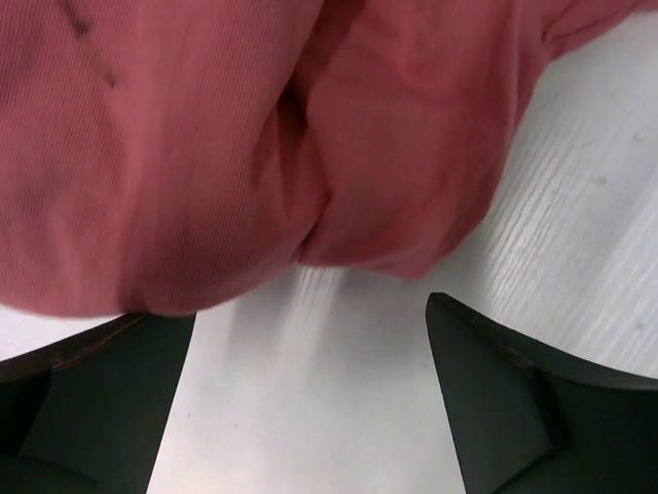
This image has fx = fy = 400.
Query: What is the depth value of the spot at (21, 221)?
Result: 10.3 centimetres
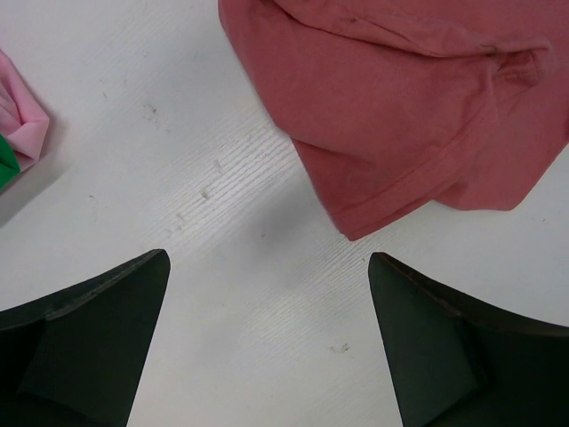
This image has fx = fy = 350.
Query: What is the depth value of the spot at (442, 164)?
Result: 26.7 centimetres
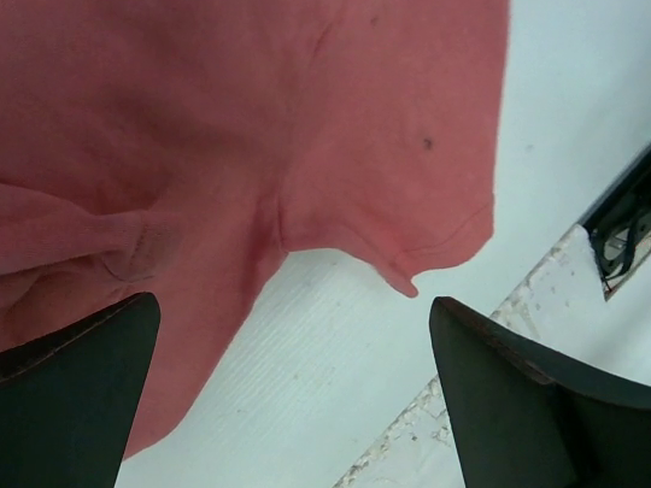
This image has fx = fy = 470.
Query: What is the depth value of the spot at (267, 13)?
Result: 16.8 centimetres
